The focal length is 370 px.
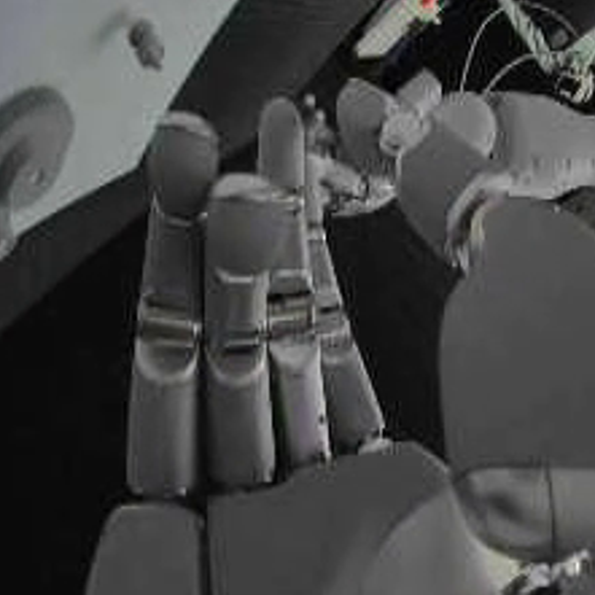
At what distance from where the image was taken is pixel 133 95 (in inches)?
8.69

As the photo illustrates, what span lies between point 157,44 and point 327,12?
32.1 centimetres

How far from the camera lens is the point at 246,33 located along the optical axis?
28.7 centimetres

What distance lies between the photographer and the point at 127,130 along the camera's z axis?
9.92 inches

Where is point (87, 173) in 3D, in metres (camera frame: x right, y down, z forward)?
(-0.160, -0.067, 0.247)

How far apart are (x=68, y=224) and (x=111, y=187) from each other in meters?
0.049

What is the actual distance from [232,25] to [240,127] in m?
0.277

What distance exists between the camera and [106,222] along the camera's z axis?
14.49 inches

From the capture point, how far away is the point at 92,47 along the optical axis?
0.152m

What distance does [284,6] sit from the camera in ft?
0.973

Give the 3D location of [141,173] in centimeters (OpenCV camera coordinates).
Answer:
(-16.4, -9.6, 35.5)

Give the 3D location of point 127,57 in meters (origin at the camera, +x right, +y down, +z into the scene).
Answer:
(-0.103, -0.104, 0.183)

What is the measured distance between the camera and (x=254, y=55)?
1.135 feet

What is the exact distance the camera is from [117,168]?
0.931 ft

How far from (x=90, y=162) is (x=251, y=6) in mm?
154

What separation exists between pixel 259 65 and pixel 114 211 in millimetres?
204

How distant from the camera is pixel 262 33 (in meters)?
0.316

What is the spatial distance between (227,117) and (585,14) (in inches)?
40.49
